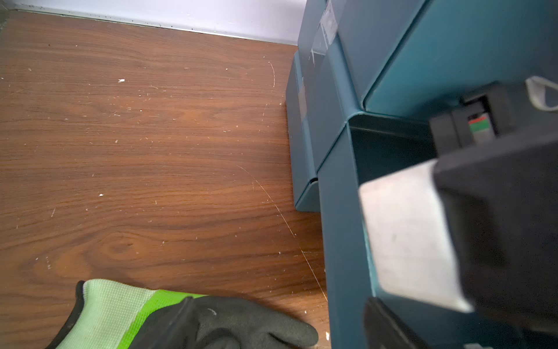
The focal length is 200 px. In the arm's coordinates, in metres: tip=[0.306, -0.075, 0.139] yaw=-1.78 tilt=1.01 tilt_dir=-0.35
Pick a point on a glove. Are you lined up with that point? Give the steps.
Glove: pixel (121, 316)
Going straight down, the gripper lands at: (254, 306)
Error right in the image ≈ -0.113 m
Error up in the image ≈ -0.008 m
Image right, in the arm's axes = (cos(yaw), sin(yaw)) = (cos(-1.78), sin(-1.78)) = (-0.208, -0.978)
Image up, in the arm's axes = (-sin(yaw), cos(yaw)) = (0.978, -0.208)
Move = error right × image right + error up × image up = -0.113 × (-0.208, -0.978) + (-0.008) × (0.978, -0.208) = (0.016, 0.112) m
Goal = tip + move = (0.306, -0.075) + (0.016, 0.112) = (0.322, 0.037) m
Distance to move = √(0.016² + 0.112²) = 0.113 m
Lined up (within 0.02 m)? 0.113 ≥ 0.02, so no
